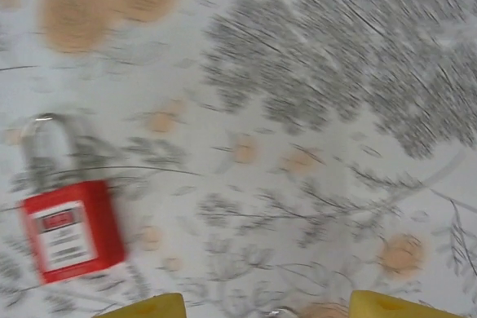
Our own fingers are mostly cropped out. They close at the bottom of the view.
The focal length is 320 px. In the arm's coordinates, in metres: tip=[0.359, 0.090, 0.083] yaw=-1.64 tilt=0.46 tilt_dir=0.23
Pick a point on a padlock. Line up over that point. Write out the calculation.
Padlock: pixel (73, 232)
Where the gripper would land: (285, 255)
Offset right in the image ~ -0.103 m
Offset up in the image ~ 0.015 m
Image right, in the arm's axes = (cos(yaw), sin(yaw)) = (cos(-1.64), sin(-1.64)) = (-0.069, -0.998)
Image up, in the arm's axes = (-sin(yaw), cos(yaw)) = (0.998, -0.069)
Move = offset right * image right + offset up * image up = -0.103 * (-0.069, -0.998) + 0.015 * (0.998, -0.069) = (0.022, 0.102) m
Target = tip + move = (0.359, 0.090) + (0.022, 0.102) = (0.381, 0.192) m
Length of the move = sqrt(0.022**2 + 0.102**2) = 0.104 m
Lined up before moving (within 0.02 m)? 0.104 >= 0.02, so no
